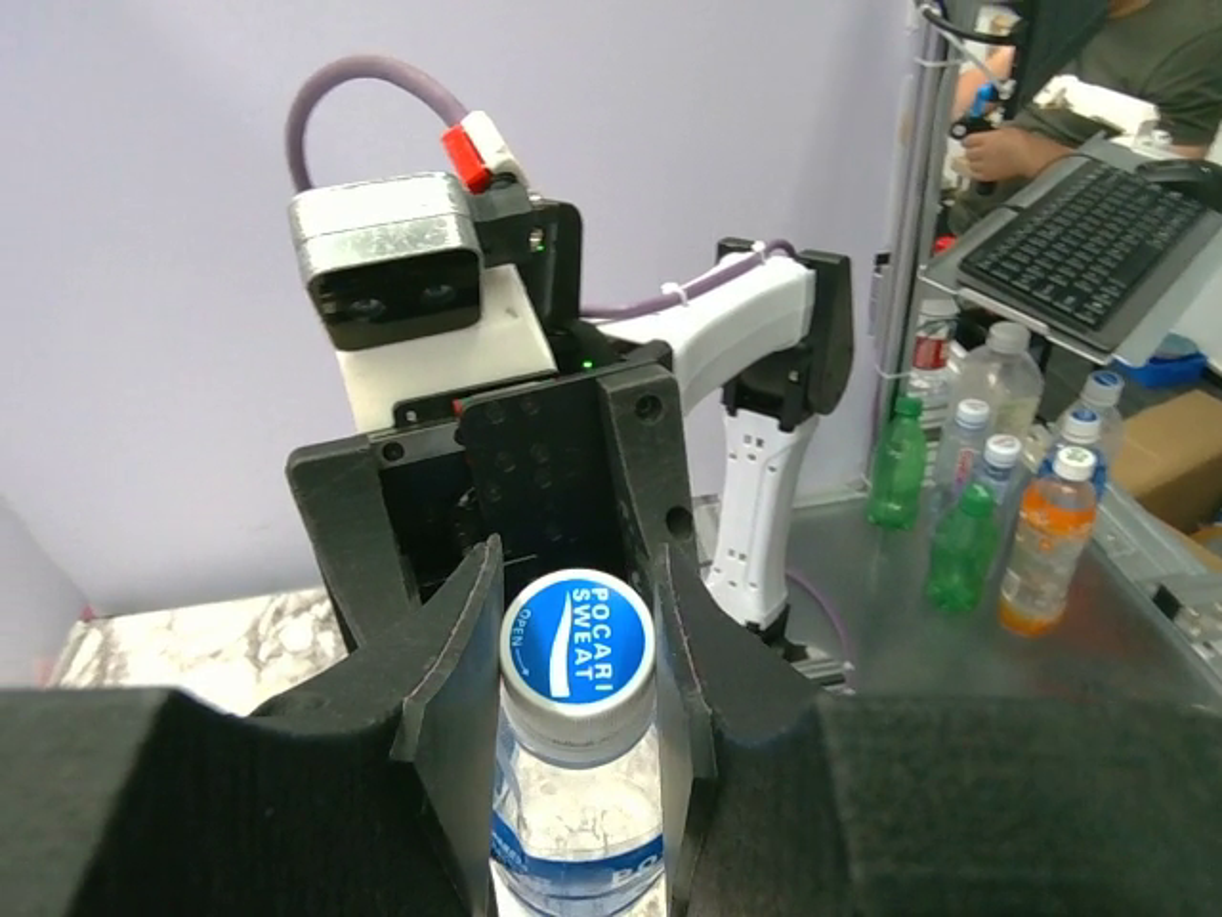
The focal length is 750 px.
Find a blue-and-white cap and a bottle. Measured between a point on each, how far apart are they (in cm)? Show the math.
Blue-and-white cap: pixel (579, 625), depth ≈ 13.2 cm
Bottle: pixel (1058, 505), depth ≈ 68.9 cm
Difference across the image ≈ 41.7 cm
Depth difference = 68.9 - 13.2 = 55.7 cm
Distance = √(difference across the image² + depth difference²) = √(41.7² + 55.7²) = 69.6 cm
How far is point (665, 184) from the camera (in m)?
0.741
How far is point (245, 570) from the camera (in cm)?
97.4
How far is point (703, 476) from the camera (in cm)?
98.1
